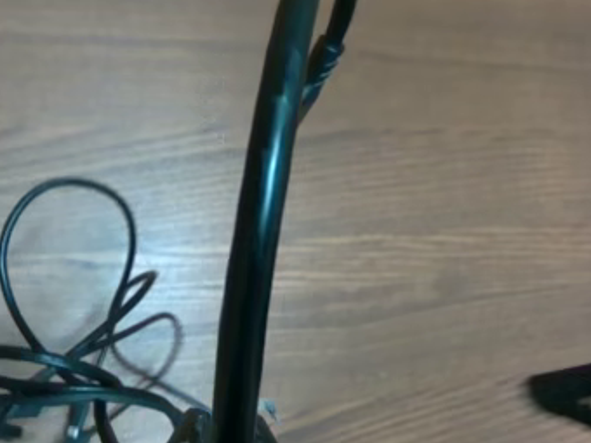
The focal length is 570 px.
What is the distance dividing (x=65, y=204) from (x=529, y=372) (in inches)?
20.71

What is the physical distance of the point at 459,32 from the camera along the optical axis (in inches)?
28.34

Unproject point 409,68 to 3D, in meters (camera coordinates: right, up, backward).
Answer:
(0.129, 0.176, -0.677)

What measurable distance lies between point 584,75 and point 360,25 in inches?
13.03

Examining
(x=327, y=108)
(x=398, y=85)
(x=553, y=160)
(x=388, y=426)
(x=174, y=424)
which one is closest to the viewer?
(x=174, y=424)

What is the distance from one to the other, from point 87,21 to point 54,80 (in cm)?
7.1

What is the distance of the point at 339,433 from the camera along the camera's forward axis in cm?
54.8

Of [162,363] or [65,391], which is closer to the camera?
[65,391]

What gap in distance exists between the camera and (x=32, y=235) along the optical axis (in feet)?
1.550

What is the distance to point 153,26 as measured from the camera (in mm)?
561

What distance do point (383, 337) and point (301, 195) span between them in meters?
0.168

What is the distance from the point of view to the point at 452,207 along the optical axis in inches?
25.95

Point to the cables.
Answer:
(30, 386)

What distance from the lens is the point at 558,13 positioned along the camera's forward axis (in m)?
0.797

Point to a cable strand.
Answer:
(265, 186)

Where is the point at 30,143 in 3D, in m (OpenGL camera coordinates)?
(-0.240, 0.071, -0.488)

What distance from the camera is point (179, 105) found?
1.817ft

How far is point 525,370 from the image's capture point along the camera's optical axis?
65.1cm

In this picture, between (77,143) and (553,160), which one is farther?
(553,160)
